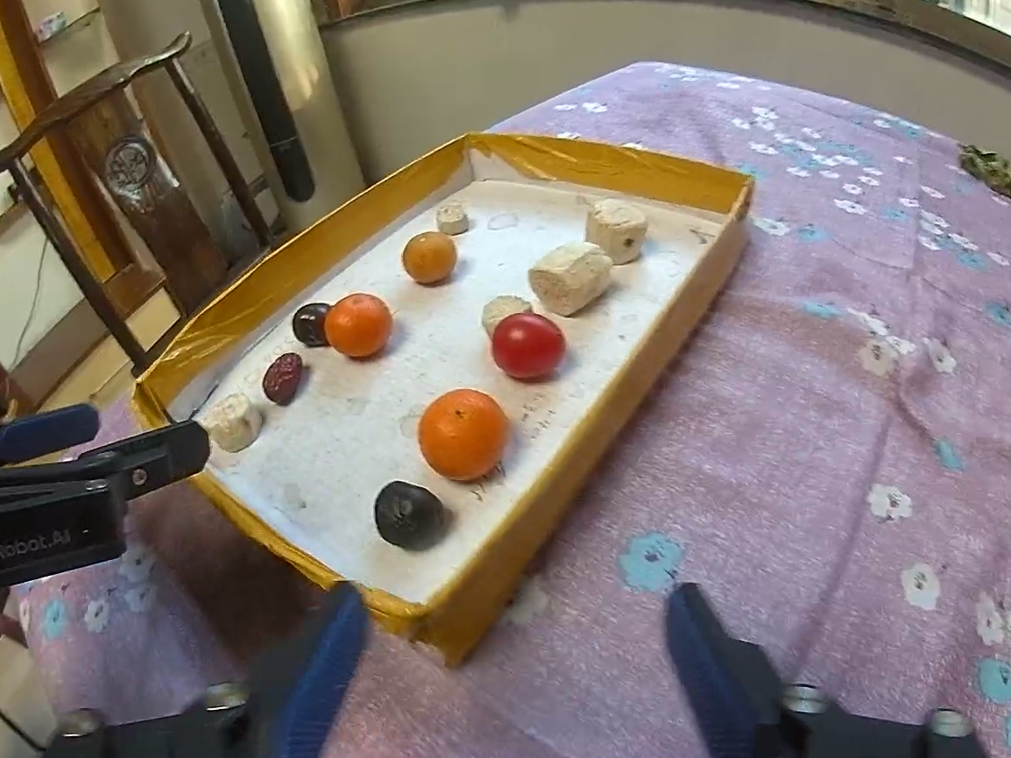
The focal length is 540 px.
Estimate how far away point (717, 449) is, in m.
0.210
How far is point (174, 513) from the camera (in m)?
0.228
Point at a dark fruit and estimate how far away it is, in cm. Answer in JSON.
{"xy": [409, 514], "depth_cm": 18.9}
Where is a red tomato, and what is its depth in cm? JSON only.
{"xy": [526, 344], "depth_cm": 23.0}
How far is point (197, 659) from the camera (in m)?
0.177
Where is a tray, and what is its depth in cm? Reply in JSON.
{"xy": [302, 491], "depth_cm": 22.6}
